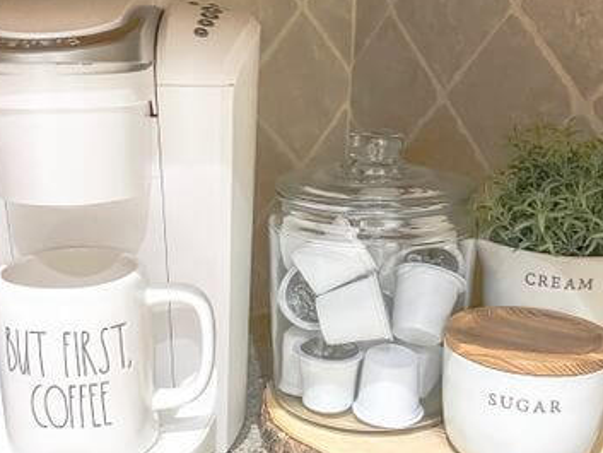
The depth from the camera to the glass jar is 80 cm.
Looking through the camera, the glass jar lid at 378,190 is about 82 cm away.
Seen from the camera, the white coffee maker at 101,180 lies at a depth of 69 cm.
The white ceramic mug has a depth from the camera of 72 cm.
